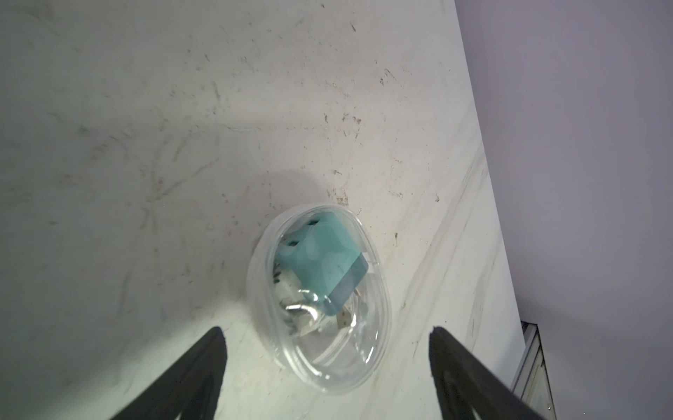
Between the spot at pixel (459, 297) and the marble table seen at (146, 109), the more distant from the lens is the spot at pixel (459, 297).
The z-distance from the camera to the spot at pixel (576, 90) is 0.363 m.
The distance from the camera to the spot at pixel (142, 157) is 0.119 m.
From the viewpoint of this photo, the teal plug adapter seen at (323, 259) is 0.137 m away.
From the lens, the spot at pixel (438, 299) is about 0.271 m away.
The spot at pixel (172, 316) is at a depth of 0.120 m.
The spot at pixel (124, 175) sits 0.114 m from the camera.
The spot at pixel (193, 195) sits 0.132 m from the camera.
